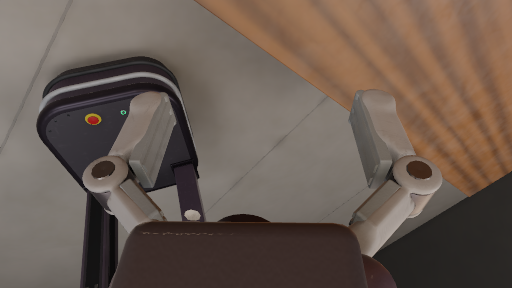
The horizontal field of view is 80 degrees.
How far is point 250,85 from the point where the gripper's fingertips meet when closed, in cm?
135.9

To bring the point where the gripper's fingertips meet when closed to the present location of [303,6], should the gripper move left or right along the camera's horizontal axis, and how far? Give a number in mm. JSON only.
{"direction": "right", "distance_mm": 53}

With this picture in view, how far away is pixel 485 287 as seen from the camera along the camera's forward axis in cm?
328.1

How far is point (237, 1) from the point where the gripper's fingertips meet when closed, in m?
0.24

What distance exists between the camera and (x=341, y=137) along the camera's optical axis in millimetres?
1984

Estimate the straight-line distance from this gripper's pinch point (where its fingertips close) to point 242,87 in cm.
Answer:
135.3

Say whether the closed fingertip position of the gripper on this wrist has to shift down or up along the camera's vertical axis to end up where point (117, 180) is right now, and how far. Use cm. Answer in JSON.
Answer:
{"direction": "down", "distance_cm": 2.6}

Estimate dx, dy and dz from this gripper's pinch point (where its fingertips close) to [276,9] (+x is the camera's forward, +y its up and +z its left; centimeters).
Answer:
(22.1, 13.5, -2.1)

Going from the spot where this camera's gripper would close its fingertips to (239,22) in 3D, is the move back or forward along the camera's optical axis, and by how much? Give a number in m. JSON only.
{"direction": "forward", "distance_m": 0.219}

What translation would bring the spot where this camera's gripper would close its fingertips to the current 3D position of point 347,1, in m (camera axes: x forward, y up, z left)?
(0.240, 0.154, -0.107)

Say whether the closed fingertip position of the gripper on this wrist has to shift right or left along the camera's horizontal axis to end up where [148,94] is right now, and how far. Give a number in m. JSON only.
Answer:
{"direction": "left", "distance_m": 0.042}

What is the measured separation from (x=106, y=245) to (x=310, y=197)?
169.1 centimetres

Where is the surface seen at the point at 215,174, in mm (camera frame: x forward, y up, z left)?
(1866, -188, 249)

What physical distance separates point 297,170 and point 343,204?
875 millimetres

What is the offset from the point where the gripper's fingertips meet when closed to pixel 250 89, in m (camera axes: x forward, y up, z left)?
(1.351, 0.249, 0.029)

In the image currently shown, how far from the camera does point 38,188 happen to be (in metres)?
1.52

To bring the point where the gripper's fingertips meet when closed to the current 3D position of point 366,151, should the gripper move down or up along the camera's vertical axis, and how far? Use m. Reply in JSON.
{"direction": "down", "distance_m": 0.018}

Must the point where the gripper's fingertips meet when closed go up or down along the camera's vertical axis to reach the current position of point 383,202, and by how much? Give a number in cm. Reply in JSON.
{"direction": "down", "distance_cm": 3.1}

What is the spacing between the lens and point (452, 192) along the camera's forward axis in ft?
11.07

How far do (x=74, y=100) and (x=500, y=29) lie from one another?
3.527 feet
